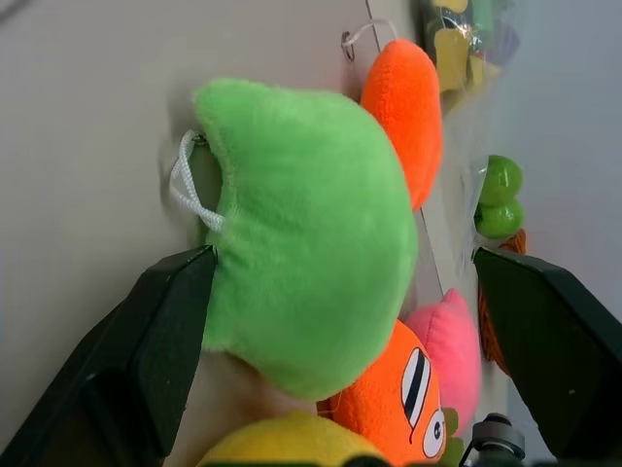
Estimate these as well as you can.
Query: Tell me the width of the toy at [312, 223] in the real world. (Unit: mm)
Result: 66mm
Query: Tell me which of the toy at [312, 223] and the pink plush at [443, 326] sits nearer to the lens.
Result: the toy
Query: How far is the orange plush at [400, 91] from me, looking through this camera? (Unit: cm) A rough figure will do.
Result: 19cm
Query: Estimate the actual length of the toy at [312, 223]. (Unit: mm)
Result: 98mm
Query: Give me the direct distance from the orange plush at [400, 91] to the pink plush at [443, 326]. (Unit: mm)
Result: 153mm
